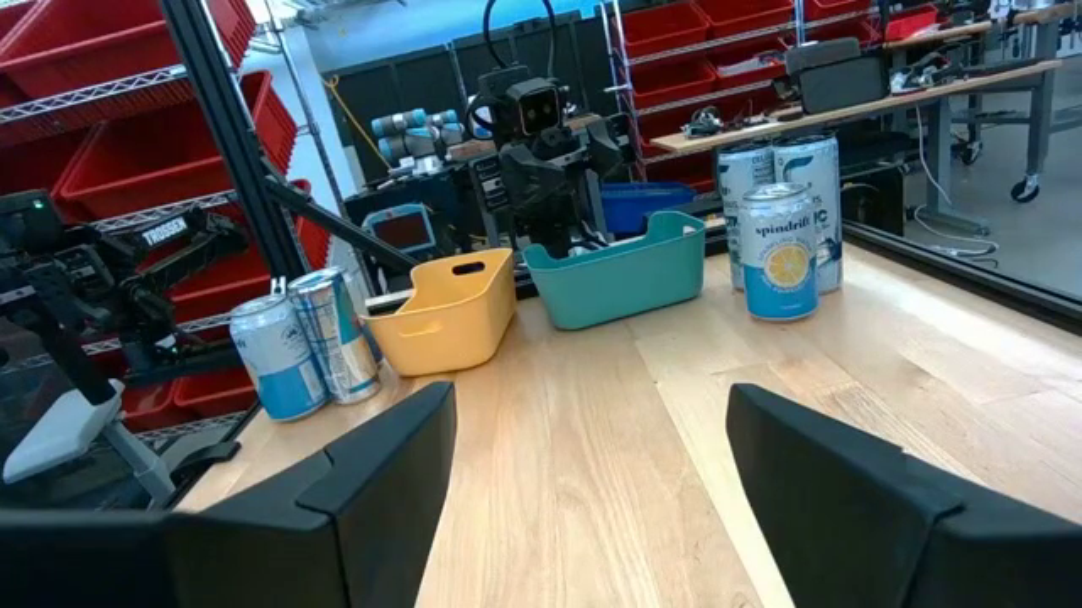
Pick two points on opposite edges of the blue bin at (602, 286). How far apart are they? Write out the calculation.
Physical size ≈ 18.5 cm
Edge pixels: (540, 291), (703, 248)
Size in the image = √((703 - 540)² + (291 - 248)²) = 169 px
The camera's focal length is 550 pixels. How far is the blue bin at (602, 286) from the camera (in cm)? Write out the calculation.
Distance from the camera = focal length × physical size / size in the image = 550 × 18.5 / 169 = 60.2 cm
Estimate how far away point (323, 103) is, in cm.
388.2
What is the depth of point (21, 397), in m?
1.767
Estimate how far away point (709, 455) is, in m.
0.370
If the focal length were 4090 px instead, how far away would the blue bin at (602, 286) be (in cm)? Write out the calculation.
Distance from the camera = focal length × physical size / size in the image = 4090 × 18.5 / 169 = 447.7 cm
